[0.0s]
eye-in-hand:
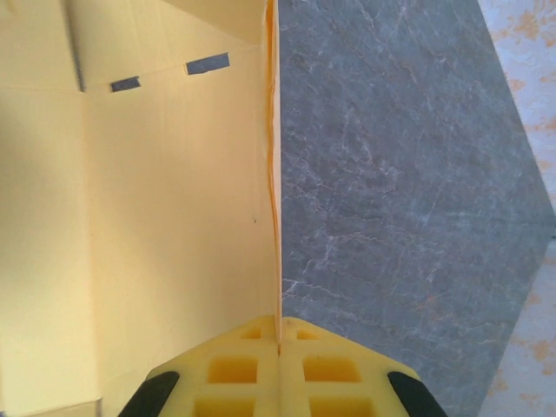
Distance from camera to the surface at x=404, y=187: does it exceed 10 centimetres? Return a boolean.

True

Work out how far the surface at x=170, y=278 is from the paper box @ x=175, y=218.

About 3 centimetres.

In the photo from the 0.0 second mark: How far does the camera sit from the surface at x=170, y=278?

Close to 18 centimetres.

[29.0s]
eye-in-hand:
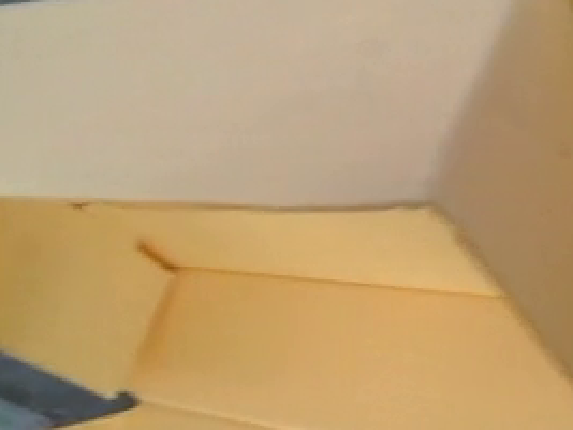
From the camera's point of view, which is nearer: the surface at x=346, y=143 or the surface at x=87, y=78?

That's the surface at x=346, y=143.

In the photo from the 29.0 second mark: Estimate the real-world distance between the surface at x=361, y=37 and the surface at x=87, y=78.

It comes to 5 centimetres.

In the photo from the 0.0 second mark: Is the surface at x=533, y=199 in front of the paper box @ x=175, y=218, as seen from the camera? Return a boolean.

False

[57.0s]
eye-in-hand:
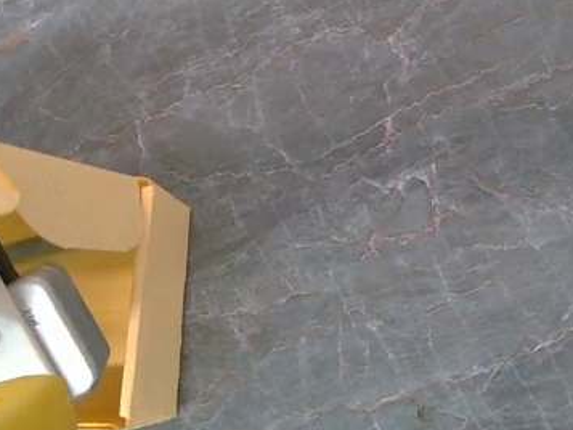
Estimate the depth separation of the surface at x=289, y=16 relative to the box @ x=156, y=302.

5 centimetres more distance.

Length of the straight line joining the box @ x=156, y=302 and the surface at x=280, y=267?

They're about 6 centimetres apart.

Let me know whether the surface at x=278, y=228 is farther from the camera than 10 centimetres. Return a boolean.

True

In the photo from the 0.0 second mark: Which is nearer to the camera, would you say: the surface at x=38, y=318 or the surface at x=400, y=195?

The nearer one is the surface at x=38, y=318.

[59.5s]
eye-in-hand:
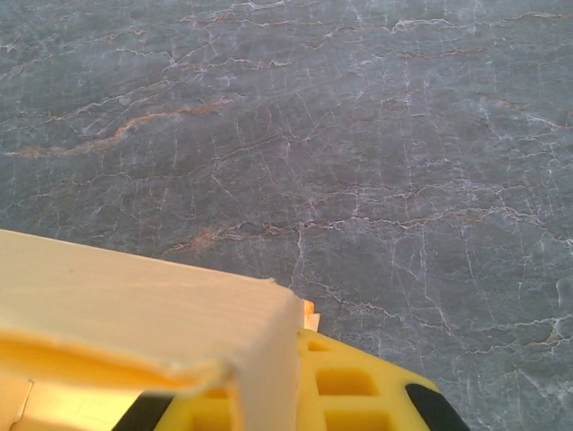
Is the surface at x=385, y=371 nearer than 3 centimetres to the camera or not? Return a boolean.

False

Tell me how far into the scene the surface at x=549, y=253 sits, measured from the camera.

19 centimetres or so.

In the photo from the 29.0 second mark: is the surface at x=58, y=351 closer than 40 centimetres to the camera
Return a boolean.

True

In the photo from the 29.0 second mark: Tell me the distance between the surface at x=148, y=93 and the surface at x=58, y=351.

It's about 11 centimetres.

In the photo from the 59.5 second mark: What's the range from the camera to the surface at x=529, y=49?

Looks like 23 centimetres.

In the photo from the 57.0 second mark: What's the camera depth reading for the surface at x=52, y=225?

It's 22 centimetres away.

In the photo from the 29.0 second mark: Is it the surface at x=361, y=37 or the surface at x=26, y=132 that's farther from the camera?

It would be the surface at x=26, y=132.

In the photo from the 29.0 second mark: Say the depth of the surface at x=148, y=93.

Roughly 12 centimetres.

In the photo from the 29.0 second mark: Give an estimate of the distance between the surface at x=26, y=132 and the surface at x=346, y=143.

~6 centimetres

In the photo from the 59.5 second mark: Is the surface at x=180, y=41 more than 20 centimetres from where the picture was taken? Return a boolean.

True

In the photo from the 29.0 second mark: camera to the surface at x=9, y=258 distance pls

Its depth is about 20 centimetres.

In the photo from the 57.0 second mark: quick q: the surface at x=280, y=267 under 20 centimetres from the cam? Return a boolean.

False

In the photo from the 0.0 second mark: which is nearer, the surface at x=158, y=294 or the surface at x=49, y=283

The surface at x=49, y=283.

